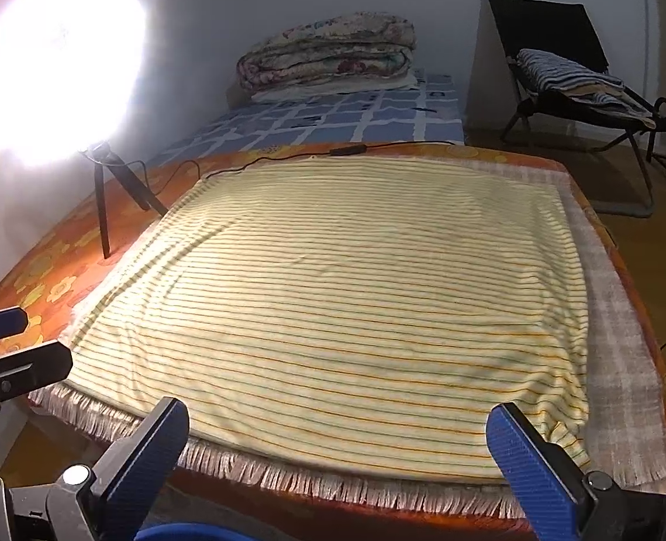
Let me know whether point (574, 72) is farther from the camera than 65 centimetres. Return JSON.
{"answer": true}
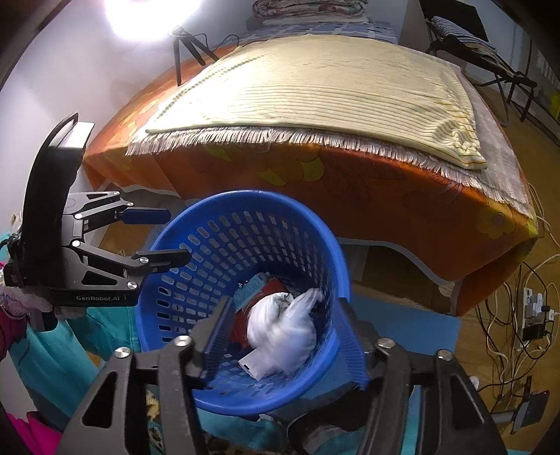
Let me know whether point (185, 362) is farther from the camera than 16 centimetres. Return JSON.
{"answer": false}
